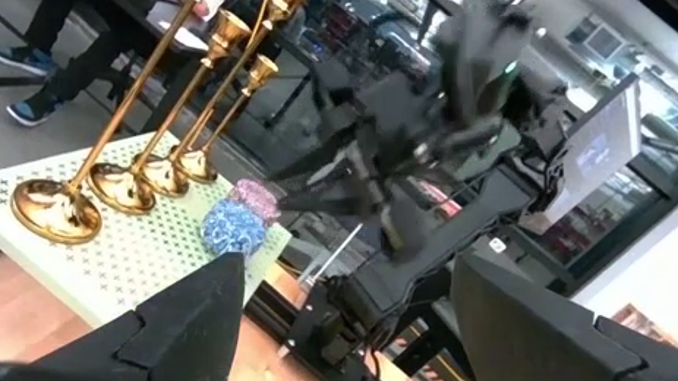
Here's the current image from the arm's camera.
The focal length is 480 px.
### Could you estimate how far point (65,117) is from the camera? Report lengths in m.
2.35 metres.

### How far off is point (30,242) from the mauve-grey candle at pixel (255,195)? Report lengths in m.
0.25 metres.

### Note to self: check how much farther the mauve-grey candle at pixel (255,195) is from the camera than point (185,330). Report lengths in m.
0.47 metres.

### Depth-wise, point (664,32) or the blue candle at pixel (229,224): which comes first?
The blue candle at pixel (229,224).

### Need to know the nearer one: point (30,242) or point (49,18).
Point (30,242).

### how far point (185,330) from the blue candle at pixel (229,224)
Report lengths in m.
0.40 metres.

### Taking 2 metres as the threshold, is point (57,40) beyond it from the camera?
Yes.

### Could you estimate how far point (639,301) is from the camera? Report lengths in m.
3.05 metres.

